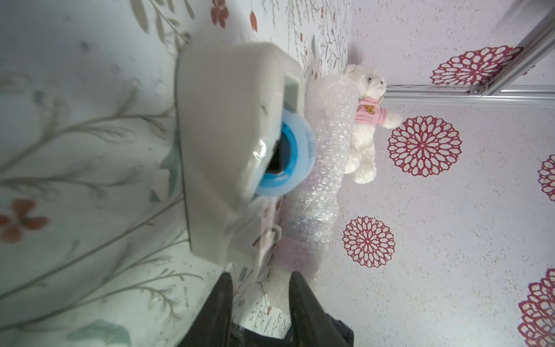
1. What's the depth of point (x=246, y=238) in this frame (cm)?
Approximately 11.6 cm.
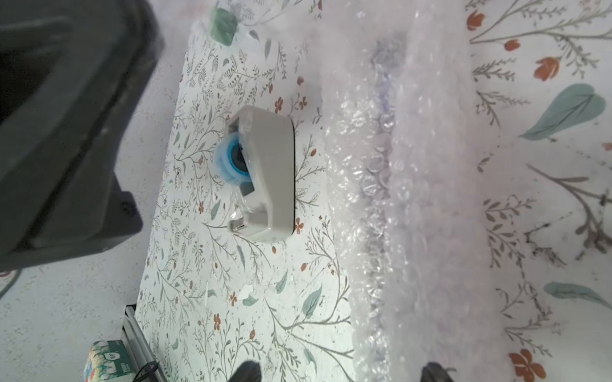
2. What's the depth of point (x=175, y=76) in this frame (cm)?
Approximately 71.4 cm.
